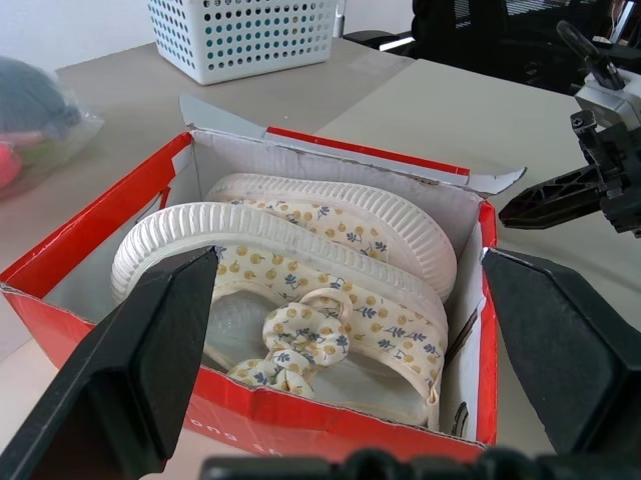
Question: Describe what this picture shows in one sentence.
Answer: A pair of cream floral slippers sits in an open red and white box on a table, with black gripper jaws on either side.

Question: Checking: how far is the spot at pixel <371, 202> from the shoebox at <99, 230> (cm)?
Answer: Approximately 15 centimeters.

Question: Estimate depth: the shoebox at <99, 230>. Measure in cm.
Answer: Estimated at 21 centimeters.

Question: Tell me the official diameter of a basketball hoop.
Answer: 18 inches (about 46 cm)

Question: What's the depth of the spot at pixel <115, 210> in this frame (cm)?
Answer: It's roughly 21 centimeters from the lens.

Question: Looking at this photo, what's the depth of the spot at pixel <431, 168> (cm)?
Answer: The depth is 24 centimeters.

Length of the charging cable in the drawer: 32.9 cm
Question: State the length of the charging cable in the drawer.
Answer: The charging cable in the drawer is 32.9 cm long.

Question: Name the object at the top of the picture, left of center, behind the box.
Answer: A white plastic basket with holes

